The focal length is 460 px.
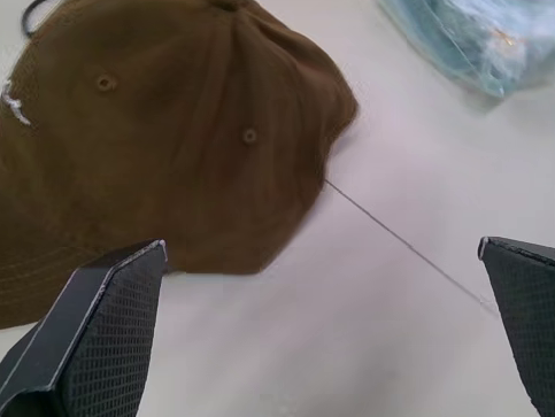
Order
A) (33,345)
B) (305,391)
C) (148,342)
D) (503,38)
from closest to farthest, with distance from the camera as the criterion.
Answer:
(33,345), (148,342), (305,391), (503,38)

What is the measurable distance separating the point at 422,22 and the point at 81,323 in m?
0.439

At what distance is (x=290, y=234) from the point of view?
27.9cm

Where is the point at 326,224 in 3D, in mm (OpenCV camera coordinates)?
(31, 11, 294)

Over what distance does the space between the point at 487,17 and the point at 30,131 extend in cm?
39.7

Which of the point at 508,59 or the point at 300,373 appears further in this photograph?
the point at 508,59

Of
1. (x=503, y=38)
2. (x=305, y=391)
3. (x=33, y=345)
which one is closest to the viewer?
(x=33, y=345)

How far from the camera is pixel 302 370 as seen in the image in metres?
0.222

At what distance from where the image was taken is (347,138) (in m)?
0.354

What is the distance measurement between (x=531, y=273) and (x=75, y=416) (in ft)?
0.263

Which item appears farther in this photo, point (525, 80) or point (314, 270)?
point (525, 80)

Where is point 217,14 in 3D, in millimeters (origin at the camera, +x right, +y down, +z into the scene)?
(-29, -94, 221)

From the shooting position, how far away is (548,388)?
0.258 ft

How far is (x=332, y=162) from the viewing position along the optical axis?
1.093 feet

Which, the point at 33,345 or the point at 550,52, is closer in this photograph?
the point at 33,345

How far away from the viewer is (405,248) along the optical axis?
0.293 metres

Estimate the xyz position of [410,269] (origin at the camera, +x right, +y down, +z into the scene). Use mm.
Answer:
(82, 38, 282)

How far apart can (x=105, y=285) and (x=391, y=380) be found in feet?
0.614

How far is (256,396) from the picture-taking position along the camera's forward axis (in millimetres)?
209

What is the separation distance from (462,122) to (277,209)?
8.41 inches

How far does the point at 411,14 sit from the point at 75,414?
0.454 metres

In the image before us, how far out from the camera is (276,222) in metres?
0.273

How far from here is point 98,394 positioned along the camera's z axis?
0.064 meters
